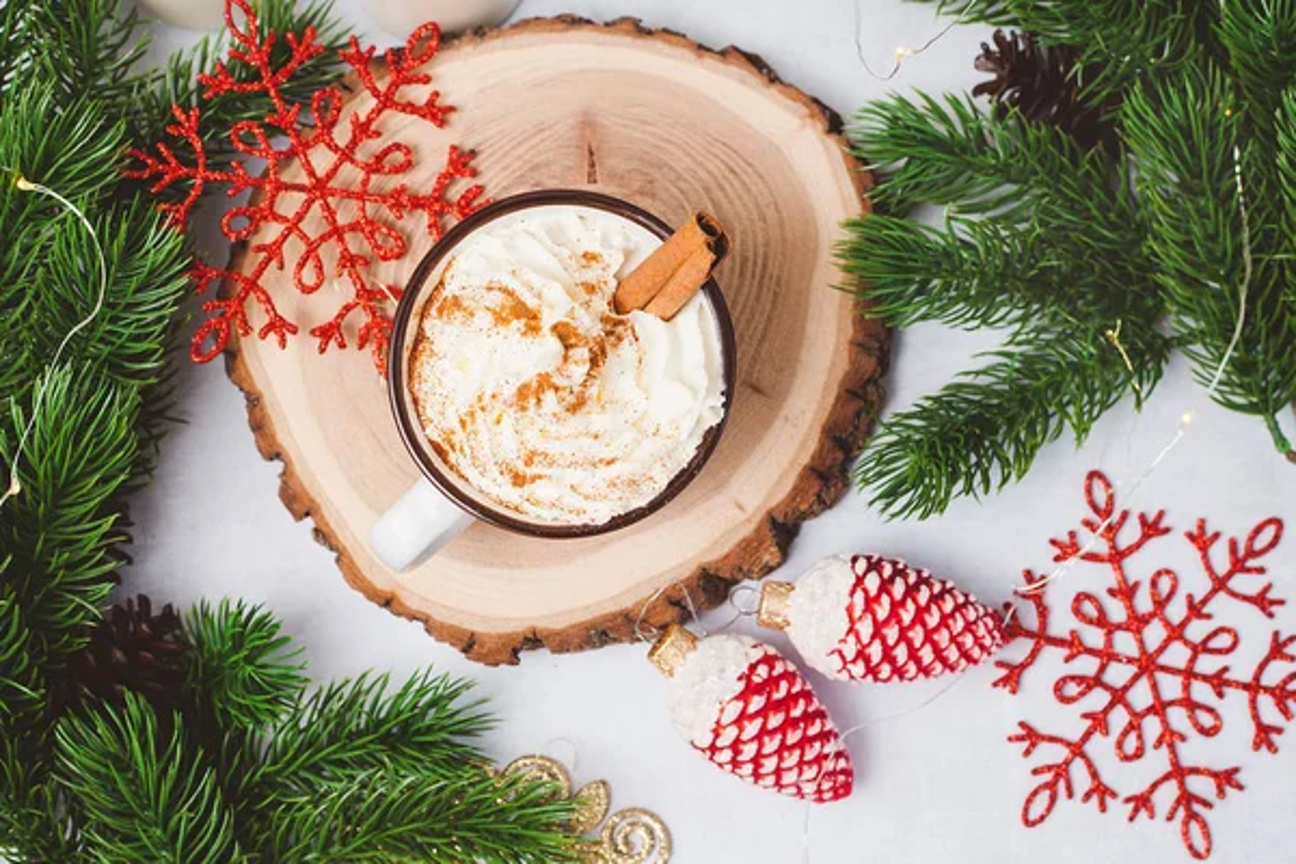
How far away from the viewer does the red and white pine cone ornament @ (x=880, y=621) sit?
Approximately 0.574 m
Give me the width of the hot chocolate drink @ (x=560, y=370), please.
Approximately 0.086 m
Would a 0.4 m slot accommodate the wooden tree slice @ (x=772, y=297) widthwise? Yes or no?
Yes
Can I get the width of the red and white pine cone ornament @ (x=880, y=621)?
Approximately 0.036 m
How much is the width of the white ceramic mug @ (x=439, y=480)?
Approximately 0.087 m
Along its longest axis, how long is the red and white pine cone ornament @ (x=880, y=621)?
Approximately 0.071 m
